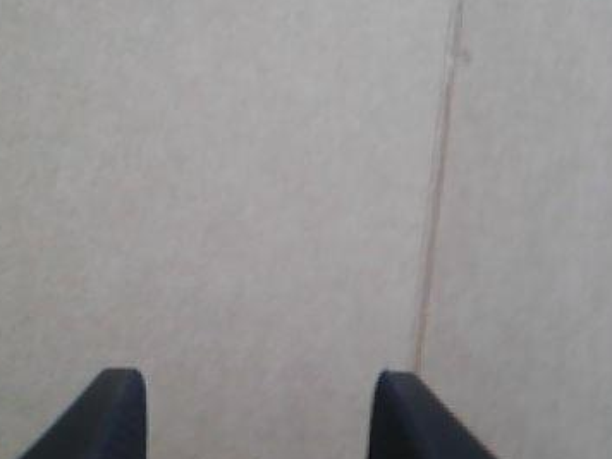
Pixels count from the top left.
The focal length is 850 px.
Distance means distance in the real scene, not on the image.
distance from point [452, 48] to point [207, 47]? Answer in a sentence.
I get 80 millimetres.
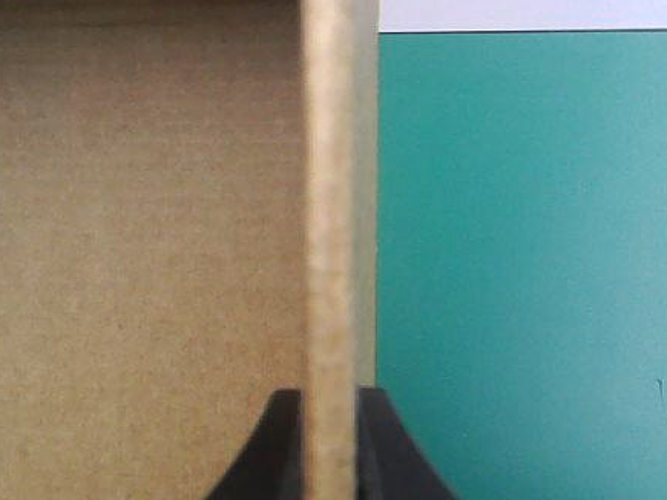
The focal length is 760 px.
distance from point [112, 161] to point [108, 319]? Answer in a sentence.
I get 35 millimetres.
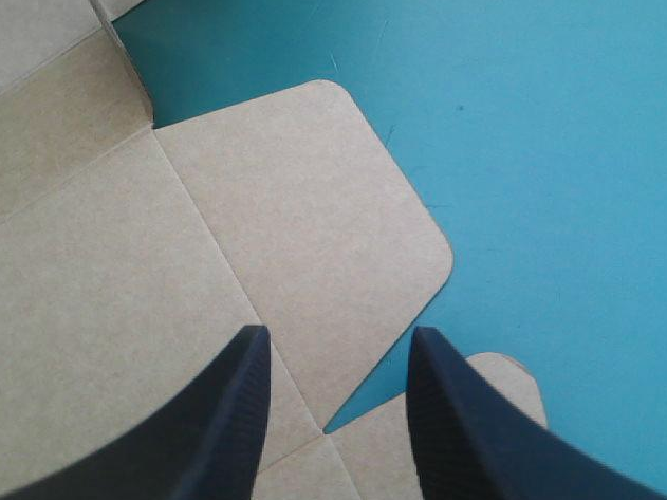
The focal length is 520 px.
distance from point [538, 349] to point [284, 486]? Answer in a sentence.
I get 128 millimetres.
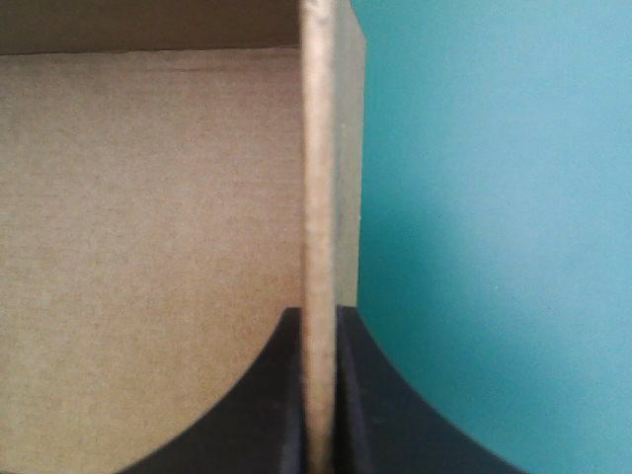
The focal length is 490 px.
distance from point [468, 190] to point [577, 351]? Answer in a sentence.
I get 95 millimetres.
